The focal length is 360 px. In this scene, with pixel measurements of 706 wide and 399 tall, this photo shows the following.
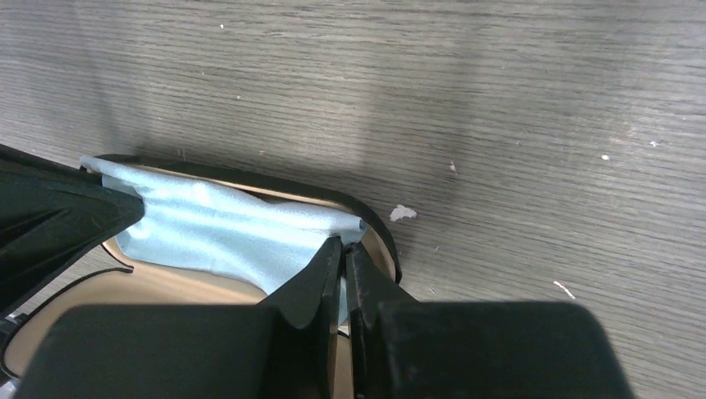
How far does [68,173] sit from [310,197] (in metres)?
0.106

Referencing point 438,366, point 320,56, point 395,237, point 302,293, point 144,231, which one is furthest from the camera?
point 144,231

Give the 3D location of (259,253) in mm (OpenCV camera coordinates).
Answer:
(-41, 22, 164)

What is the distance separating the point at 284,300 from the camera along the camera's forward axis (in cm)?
8.4

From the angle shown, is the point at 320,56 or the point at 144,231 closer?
the point at 320,56

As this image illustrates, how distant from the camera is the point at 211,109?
5.92 inches

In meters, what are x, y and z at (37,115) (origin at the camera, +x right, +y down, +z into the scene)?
(-0.169, -0.048, 0.193)

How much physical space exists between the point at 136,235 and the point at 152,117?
0.218 ft

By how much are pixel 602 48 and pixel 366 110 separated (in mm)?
70

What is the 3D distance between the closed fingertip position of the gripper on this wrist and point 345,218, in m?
0.017

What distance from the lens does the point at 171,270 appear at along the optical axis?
0.620 feet

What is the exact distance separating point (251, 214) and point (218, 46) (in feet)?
0.222

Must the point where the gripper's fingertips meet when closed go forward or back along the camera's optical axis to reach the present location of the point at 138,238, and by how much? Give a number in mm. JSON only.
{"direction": "forward", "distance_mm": 42}

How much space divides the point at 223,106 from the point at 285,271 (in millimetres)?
75

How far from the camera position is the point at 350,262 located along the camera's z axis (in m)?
0.122

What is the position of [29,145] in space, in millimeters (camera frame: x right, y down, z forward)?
(-186, -34, 207)

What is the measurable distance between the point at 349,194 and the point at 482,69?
0.066 meters

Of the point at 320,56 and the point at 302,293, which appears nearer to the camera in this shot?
the point at 302,293

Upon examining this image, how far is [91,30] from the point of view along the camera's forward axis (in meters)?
0.155

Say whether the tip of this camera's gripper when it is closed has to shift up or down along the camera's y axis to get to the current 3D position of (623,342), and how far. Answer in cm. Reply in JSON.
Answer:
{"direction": "down", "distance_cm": 3.3}

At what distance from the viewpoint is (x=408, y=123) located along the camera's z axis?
12.4 cm

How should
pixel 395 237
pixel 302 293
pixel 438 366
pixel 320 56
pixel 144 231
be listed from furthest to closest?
pixel 144 231 → pixel 395 237 → pixel 320 56 → pixel 302 293 → pixel 438 366

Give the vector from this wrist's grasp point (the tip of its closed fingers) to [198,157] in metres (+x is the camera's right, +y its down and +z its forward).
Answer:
(-0.066, -0.039, 0.015)

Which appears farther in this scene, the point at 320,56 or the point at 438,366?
the point at 320,56

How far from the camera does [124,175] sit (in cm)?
16.6

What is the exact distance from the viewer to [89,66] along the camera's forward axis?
0.164 meters

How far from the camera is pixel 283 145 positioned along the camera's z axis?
0.478 feet
